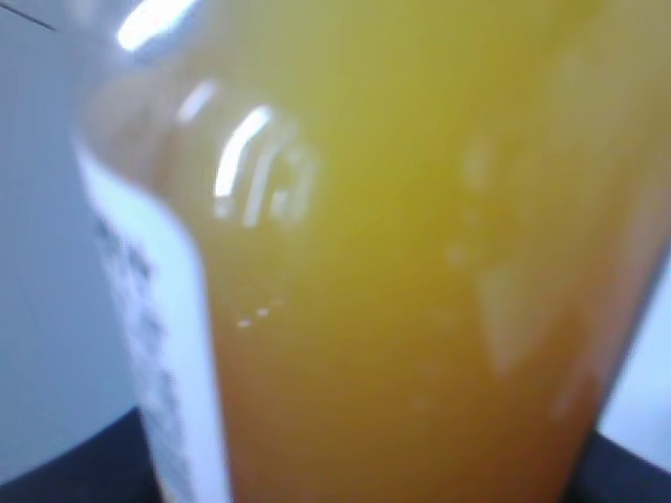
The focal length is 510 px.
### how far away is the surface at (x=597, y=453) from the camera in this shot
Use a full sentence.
From the lens, the surface at (x=597, y=453) is about 7.3 centimeters away.

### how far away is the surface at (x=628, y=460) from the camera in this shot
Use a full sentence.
From the lens, the surface at (x=628, y=460) is about 7.1 centimeters away.

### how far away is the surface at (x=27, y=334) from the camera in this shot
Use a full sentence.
From the lens, the surface at (x=27, y=334) is about 32.5 centimeters away.

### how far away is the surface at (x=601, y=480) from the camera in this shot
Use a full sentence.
From the lens, the surface at (x=601, y=480) is about 6.5 centimeters away.

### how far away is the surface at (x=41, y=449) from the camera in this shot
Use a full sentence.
From the lens, the surface at (x=41, y=449) is about 31.6 centimeters away.

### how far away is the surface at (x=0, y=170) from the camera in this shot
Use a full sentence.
From the lens, the surface at (x=0, y=170) is about 32.5 centimeters away.

